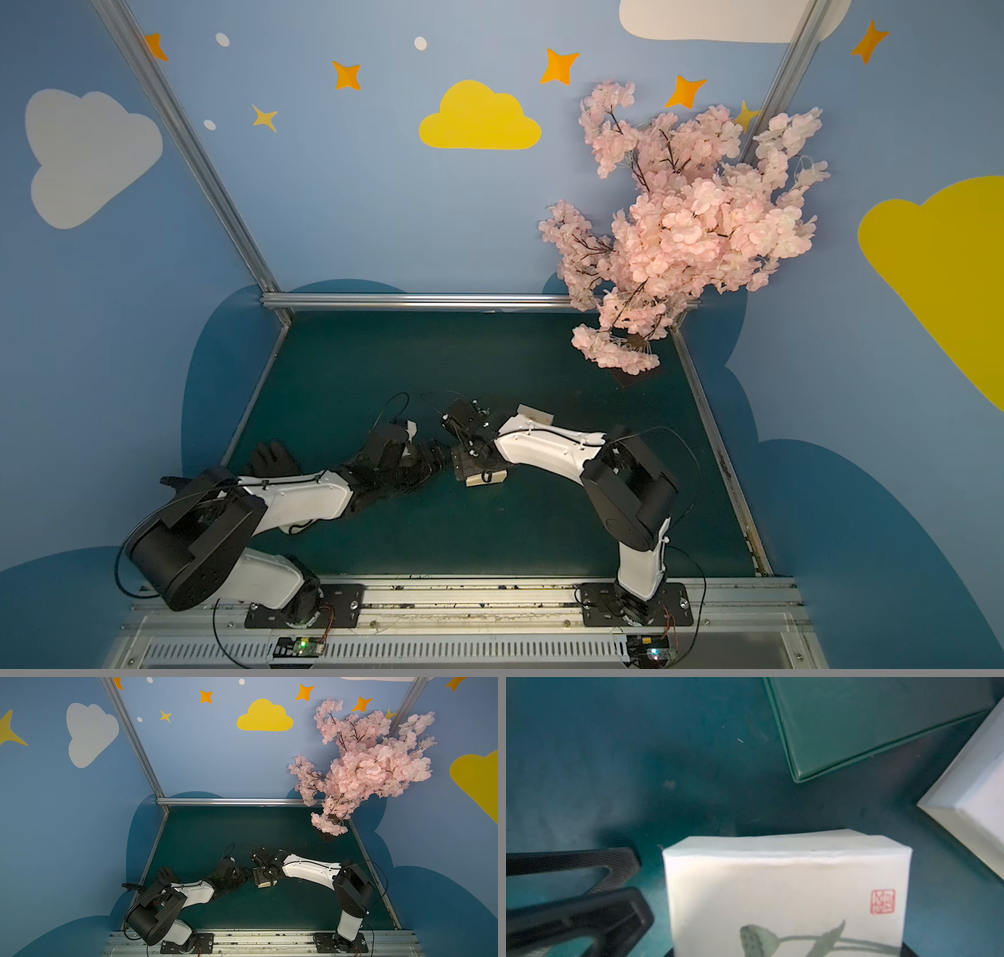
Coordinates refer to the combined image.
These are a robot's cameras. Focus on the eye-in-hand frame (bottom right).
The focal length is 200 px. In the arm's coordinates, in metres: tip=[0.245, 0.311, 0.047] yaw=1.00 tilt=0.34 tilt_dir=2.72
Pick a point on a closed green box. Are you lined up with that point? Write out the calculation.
Closed green box: pixel (867, 712)
Spot straight below the gripper: (784, 946)
Offset right in the image ≈ 0.034 m
Offset up in the image ≈ 0.099 m
Image right, in the arm's axes = (cos(yaw), sin(yaw)) = (cos(1.00), sin(1.00)) = (0.540, 0.841)
Image up, in the arm's axes = (-sin(yaw), cos(yaw)) = (-0.841, 0.540)
Move = offset right × image right + offset up × image up = 0.034 × (0.540, 0.841) + 0.099 × (-0.841, 0.540) = (-0.065, 0.082) m
Target = tip + move = (0.245, 0.311) + (-0.065, 0.082) = (0.180, 0.393) m
Distance to move = √((-0.065)² + 0.082²) = 0.105 m
Lined up (within 0.02 m)? 0.105 ≥ 0.02, so no
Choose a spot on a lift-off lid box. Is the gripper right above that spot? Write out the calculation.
Lift-off lid box: pixel (785, 892)
Spot straight below the gripper: (784, 946)
Offset right in the image ≈ 0.002 m
Offset up in the image ≈ 0.034 m
Image right, in the arm's axes = (cos(yaw), sin(yaw)) = (cos(1.00), sin(1.00)) = (0.540, 0.841)
Image up, in the arm's axes = (-sin(yaw), cos(yaw)) = (-0.841, 0.540)
Move = offset right × image right + offset up × image up = 0.002 × (0.540, 0.841) + 0.034 × (-0.841, 0.540) = (-0.028, 0.020) m
Target = tip + move = (0.245, 0.311) + (-0.028, 0.020) = (0.217, 0.331) m
Distance to move = √((-0.028)² + 0.020²) = 0.034 m
Lined up (within 0.02 m)? 0.034 ≥ 0.02, so no
